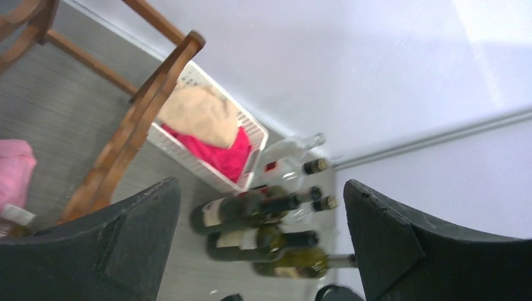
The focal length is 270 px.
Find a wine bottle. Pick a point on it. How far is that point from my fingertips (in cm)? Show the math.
Where the fingertips would meet: at (261, 184), depth ≈ 14.9 cm
Wine bottle: at (233, 213), depth ≈ 51.8 cm
Forward = object depth - fingertip depth = 51.8 - 14.9 = 36.9 cm
Right of the fingertips ≈ -5.9 cm
Down from the fingertips ≈ 9.9 cm
Total distance = √(forward² + right² + down²) = √(36.9² + (-5.9)² + 9.9²) = 38.7 cm
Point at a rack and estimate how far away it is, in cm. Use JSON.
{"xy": [34, 12], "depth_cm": 41.2}
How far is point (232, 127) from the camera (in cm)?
63.9
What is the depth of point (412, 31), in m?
0.598
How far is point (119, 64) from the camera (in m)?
0.621
